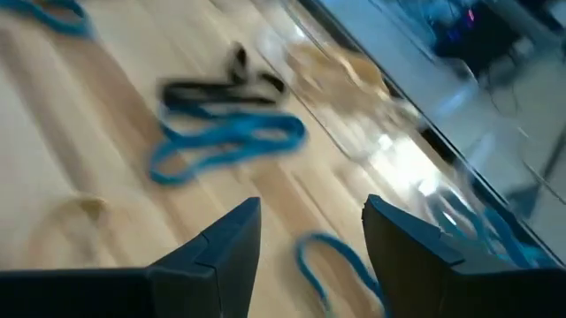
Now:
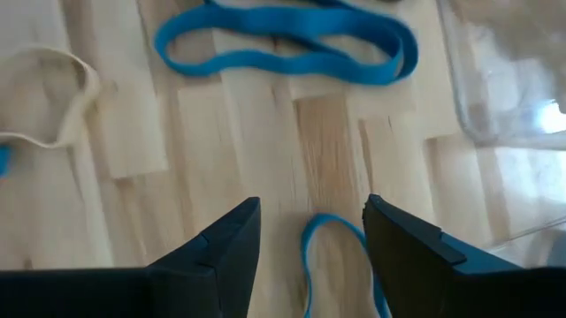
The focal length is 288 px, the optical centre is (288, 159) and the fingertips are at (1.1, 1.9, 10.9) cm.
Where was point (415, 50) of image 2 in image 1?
[301, 123]
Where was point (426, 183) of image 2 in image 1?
[352, 200]
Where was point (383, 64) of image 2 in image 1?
[290, 135]
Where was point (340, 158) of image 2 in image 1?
[295, 201]
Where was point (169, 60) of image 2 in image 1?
[160, 176]
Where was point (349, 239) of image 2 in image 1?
[331, 254]
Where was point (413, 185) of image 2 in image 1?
[345, 202]
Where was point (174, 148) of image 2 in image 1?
[180, 233]
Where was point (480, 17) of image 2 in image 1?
[321, 98]
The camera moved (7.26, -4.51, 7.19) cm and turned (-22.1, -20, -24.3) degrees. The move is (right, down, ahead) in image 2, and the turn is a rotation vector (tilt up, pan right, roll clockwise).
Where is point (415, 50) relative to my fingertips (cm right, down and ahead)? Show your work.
Same point in image 1: (301, 123)
Lens distortion: small
Corrected for the turn = (301, 123) rotated by (22.1, 20, 24.3) degrees = (460, 26)
Shift in x = 460 - 415 = 45 px
Pixels from centre = 460 - 288 = 172 px
Depth = (focal length * move right - pixels from centre * move ahead) / shift = (288 * 7.26 - 172 * 7.19) / 45 = (2090.88 - 1236.68) / 45 = 854.2 / 45 = 19.0 cm
Right of the camera = (x - centre x) * depth / focal length = (415 - 288) * 19.0 / 288 = 8.4 cm
Down from the camera = (y - centre y) * depth / focal length = (50 - 159) * 19.0 / 288 = -7.2 cm
From the fingertips = (right, down, depth) - fingertips = (8.4, -7.2, 19.0) - (1.1, 1.9, 10.9) = (7.3, -9.1, 8.1) cm
Between the fingers? no
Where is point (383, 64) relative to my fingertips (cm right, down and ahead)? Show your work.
Same point in image 1: (290, 135)
Lens distortion: small
Corrected for the turn = (290, 135) rotated by (22.1, 20, 24.3) degrees = (439, 37)
Shift in x = 439 - 383 = 56 px
Pixels from centre = 439 - 288 = 151 px
Depth = (focal length * move right - pixels from centre * move ahead) / shift = (288 * 7.26 - 151 * 7.19) / 56 = (2090.88 - 1085.69) / 56 = 1005.19 / 56 = 17.9 cm
Right of the camera = (x - centre x) * depth / focal length = (383 - 288) * 17.9 / 288 = 5.9 cm
Down from the camera = (y - centre y) * depth / focal length = (64 - 159) * 17.9 / 288 = -5.9 cm
From the fingertips = (right, down, depth) - fingertips = (5.9, -5.9, 17.9) - (1.1, 1.9, 10.9) = (4.8, -7.8, 7.0) cm
Between the fingers? no
